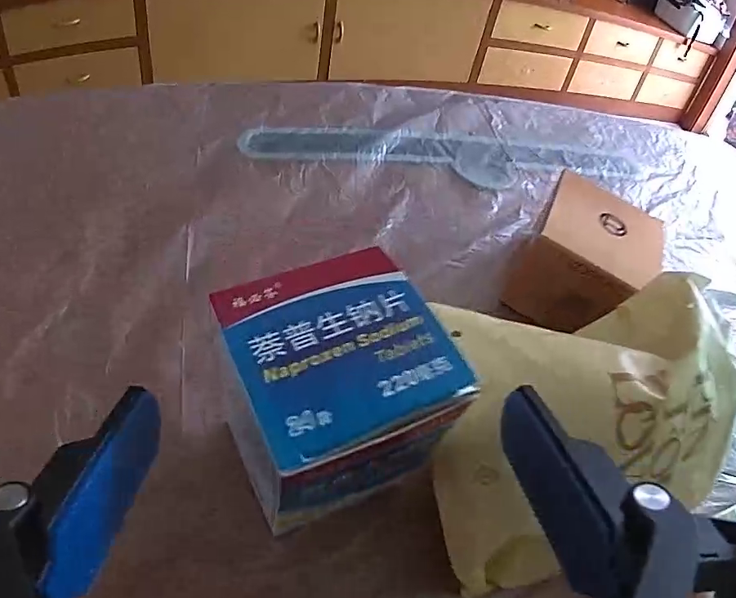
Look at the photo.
Check: the spot at pixel (87,456) nearer than 3 cm to camera?

no

I want to know how far the spot at pixel (143,586) is from the camera. Give it in cm. Round it. Just the number.

13

distance from camera to the spot at pixel (474,544)? Give it in cm. Round it. Just the number.

13

